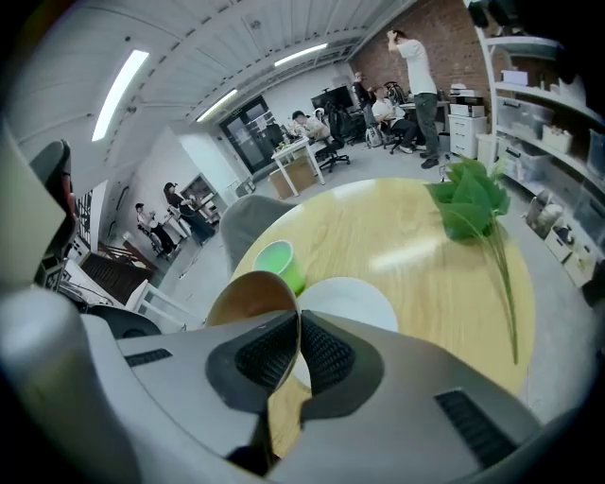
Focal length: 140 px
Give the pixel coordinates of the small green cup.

(277, 260)

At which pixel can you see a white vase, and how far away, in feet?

I can't answer that: there isn't a white vase in the photo.

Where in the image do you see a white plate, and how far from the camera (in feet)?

(352, 300), 0.6 ft

